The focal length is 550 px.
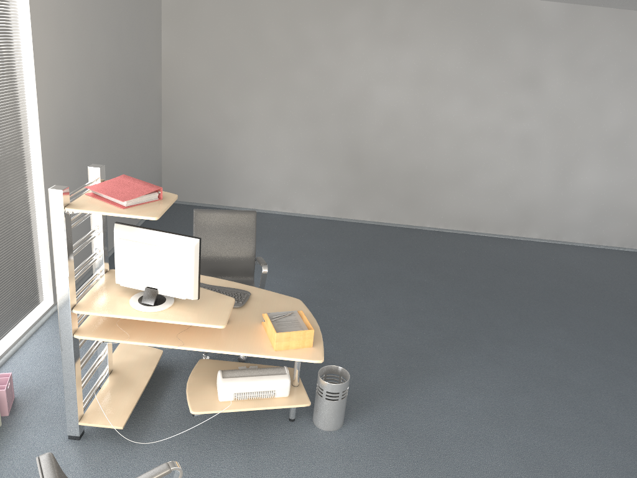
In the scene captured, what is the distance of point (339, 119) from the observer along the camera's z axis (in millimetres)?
7101

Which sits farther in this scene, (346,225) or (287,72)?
(346,225)

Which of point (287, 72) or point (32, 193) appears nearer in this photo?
point (32, 193)

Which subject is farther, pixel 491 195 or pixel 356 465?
pixel 491 195

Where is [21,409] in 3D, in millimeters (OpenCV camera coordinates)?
(-1889, 1082, 3508)

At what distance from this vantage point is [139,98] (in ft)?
20.4

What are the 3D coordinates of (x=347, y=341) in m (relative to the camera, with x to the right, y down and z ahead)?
(0.24, 0.87, 4.66)

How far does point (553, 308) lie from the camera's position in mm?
5664

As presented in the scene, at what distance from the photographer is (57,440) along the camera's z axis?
329 cm

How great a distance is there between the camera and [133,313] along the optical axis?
3.02m

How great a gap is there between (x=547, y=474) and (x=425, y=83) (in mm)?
4867

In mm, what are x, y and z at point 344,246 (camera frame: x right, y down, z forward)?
(320, 94, 6676)

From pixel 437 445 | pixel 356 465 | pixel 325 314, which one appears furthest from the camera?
pixel 325 314

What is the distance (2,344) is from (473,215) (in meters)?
5.73

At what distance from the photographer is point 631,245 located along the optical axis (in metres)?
7.59

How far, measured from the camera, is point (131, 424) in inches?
137

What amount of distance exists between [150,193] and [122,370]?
1439 millimetres

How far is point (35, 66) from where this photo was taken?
3.99 m

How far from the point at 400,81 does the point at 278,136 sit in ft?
5.55

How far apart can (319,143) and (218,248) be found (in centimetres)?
332

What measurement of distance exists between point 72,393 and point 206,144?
461 cm

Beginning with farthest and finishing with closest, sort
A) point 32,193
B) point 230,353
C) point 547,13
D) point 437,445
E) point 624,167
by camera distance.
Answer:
point 624,167 → point 547,13 → point 32,193 → point 437,445 → point 230,353

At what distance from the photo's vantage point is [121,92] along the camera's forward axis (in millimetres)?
5682
